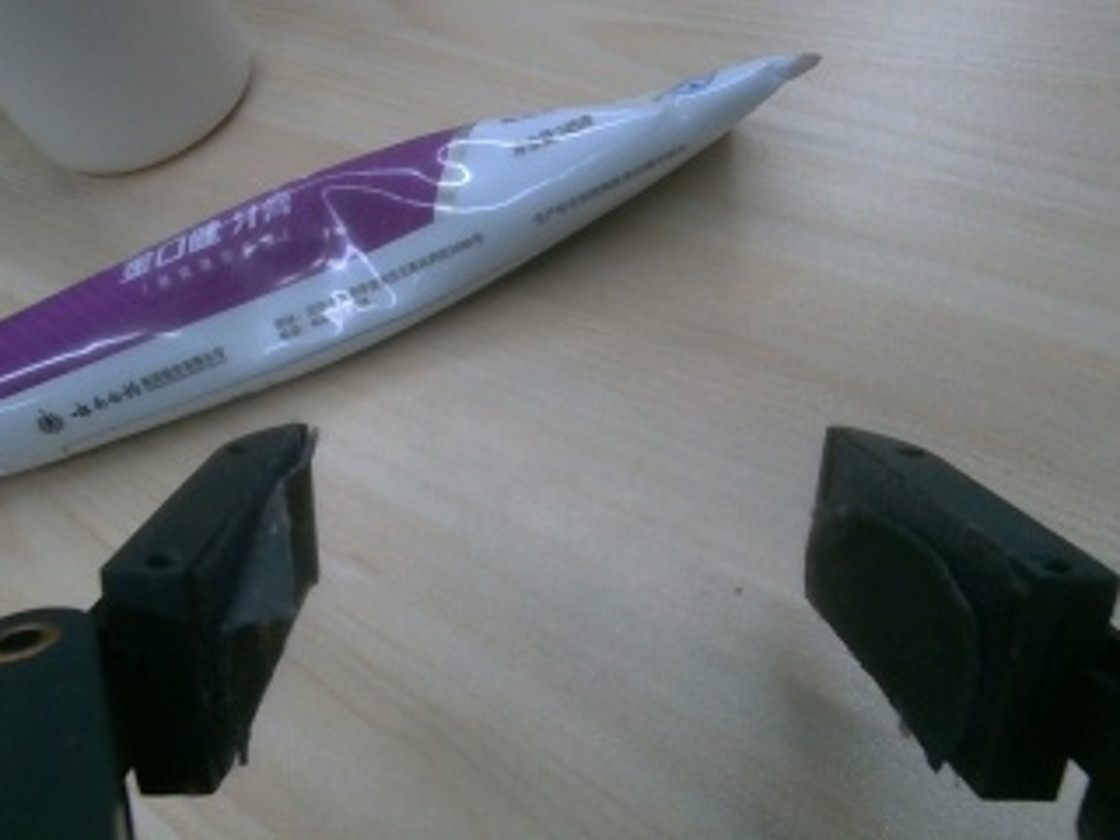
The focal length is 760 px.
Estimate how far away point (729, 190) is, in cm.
17.1
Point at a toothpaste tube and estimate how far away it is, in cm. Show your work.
Location: (330, 260)
Edge pixels: (309, 178), (378, 339)
Size in pixels = sqrt((378 - 309)^2 + (339 - 178)^2) = 175 px
True size: about 3.5 cm
Depth = focal length * true size / size in pixels = 760 * 3.5 / 175 = 15.2 cm
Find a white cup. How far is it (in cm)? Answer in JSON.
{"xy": [113, 75], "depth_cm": 19.5}
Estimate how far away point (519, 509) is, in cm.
14.1
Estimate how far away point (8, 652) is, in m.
0.06
